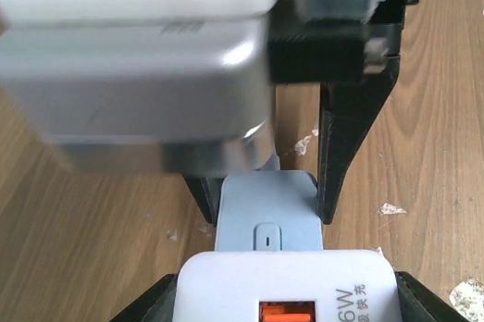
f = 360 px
The gap from the gripper tips to the orange port is around 15 millimetres.
